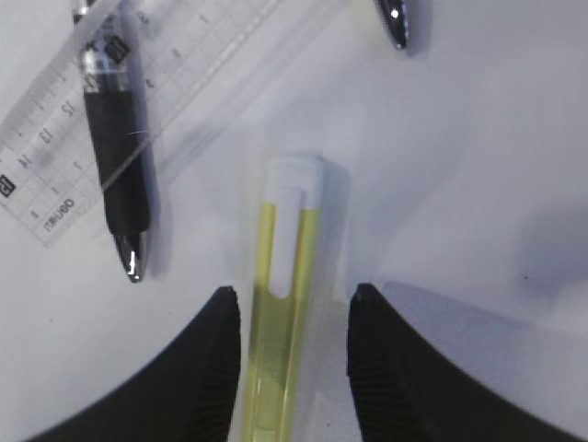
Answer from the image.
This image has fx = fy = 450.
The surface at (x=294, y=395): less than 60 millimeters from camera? no
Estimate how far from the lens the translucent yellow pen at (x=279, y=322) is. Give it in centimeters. 12.5 centimeters, roughly.
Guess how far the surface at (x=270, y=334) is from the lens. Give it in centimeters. 12.6 centimeters.
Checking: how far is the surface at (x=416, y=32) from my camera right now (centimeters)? 10.7 centimeters from the camera.
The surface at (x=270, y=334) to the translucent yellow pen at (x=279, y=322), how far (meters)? It comes to 0.005 meters.
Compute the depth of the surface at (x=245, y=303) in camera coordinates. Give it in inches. Close to 5.4 inches.
